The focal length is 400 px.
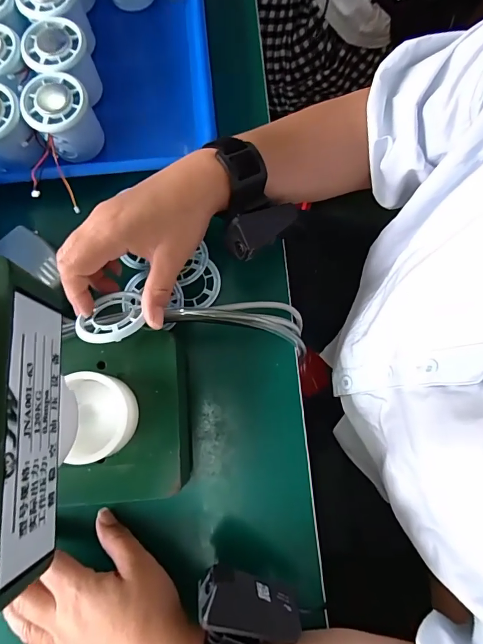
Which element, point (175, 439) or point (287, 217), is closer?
point (175, 439)

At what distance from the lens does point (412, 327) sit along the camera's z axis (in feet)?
0.934

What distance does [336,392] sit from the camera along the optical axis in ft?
1.262

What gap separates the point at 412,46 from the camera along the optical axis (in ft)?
1.060

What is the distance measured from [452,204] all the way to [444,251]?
0.030 metres

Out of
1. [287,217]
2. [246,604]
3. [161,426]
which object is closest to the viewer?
[246,604]

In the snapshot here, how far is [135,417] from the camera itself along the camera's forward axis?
0.939ft

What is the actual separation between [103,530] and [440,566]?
0.260 metres

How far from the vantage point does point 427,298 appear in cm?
27.3

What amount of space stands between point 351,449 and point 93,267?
352 mm

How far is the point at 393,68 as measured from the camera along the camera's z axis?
32.9cm

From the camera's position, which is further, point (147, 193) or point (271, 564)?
point (271, 564)

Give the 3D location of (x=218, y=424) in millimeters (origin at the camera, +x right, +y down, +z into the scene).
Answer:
(-20, 88, 337)

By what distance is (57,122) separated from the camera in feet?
1.107

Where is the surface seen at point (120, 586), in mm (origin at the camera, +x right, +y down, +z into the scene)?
(-82, 179, 267)

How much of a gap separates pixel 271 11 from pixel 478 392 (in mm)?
745

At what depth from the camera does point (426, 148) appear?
30.5 centimetres

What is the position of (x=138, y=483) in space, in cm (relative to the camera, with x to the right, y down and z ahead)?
(-7.5, 11.7, 28.6)

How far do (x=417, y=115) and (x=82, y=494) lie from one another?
376mm

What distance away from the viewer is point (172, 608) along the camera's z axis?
0.876 ft

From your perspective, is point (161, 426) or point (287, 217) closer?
point (161, 426)

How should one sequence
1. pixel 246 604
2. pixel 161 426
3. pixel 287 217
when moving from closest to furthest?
1. pixel 246 604
2. pixel 161 426
3. pixel 287 217

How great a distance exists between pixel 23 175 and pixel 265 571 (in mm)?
407
